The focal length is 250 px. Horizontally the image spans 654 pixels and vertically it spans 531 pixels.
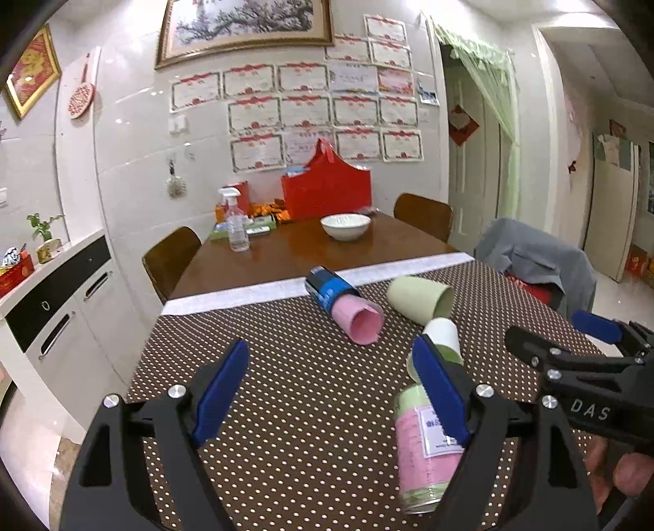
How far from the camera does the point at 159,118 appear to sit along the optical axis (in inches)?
35.02

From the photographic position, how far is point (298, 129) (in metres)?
1.126

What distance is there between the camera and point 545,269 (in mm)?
571

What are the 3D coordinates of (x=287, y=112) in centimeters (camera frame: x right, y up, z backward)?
(-21.0, 81.9, -107.5)

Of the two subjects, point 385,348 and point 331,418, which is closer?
point 331,418

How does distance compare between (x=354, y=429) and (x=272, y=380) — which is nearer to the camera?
(x=354, y=429)

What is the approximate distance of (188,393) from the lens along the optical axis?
0.229 feet

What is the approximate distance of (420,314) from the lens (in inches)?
14.88

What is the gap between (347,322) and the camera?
369 mm

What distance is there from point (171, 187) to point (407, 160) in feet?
4.377

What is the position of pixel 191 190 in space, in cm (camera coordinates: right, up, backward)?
(-71.0, 42.8, -110.8)

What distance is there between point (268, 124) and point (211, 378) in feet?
4.253

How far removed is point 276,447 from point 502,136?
247.7 centimetres

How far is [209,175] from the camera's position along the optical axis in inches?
43.54

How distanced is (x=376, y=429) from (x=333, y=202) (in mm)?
1025

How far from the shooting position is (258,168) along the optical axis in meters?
1.161

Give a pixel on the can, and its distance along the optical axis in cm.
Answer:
(421, 445), 16.8 cm

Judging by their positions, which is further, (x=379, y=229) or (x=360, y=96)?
(x=360, y=96)
